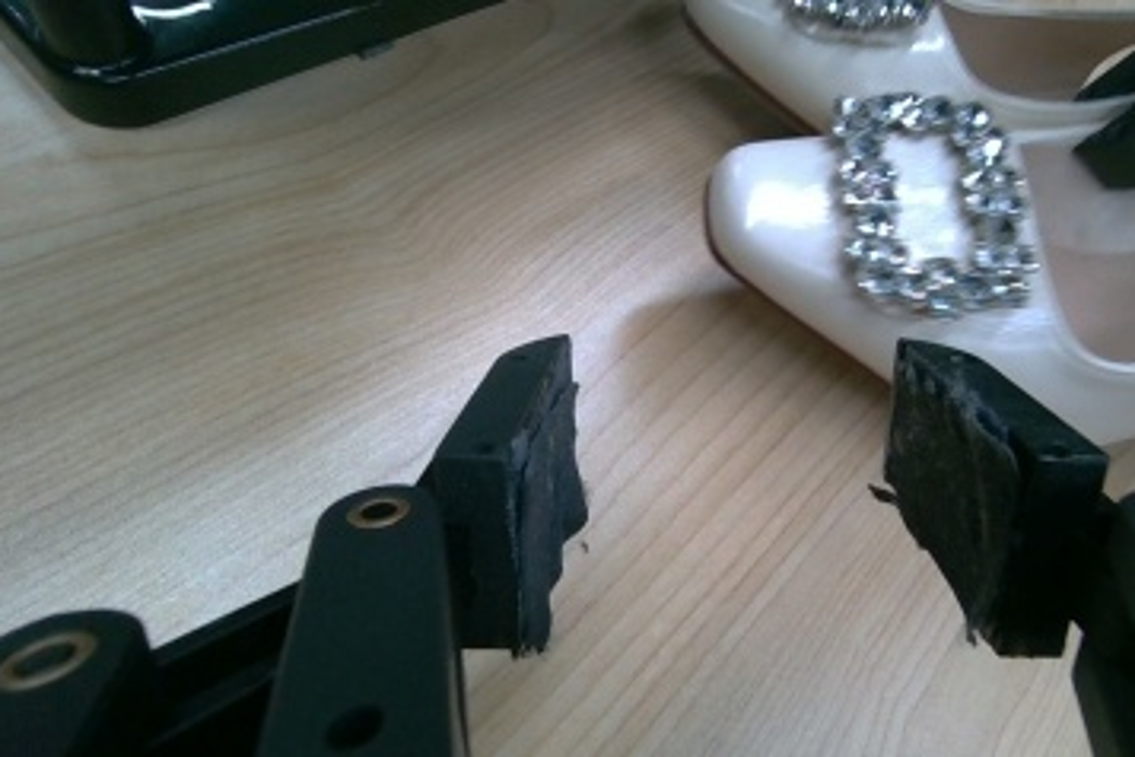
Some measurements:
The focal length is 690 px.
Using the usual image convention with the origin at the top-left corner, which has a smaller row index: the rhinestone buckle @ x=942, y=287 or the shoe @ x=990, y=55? the shoe
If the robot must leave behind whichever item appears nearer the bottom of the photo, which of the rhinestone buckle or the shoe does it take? the shoe
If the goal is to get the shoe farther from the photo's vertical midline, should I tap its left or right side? left
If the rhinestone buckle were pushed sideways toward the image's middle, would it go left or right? left
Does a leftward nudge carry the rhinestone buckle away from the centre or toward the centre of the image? toward the centre
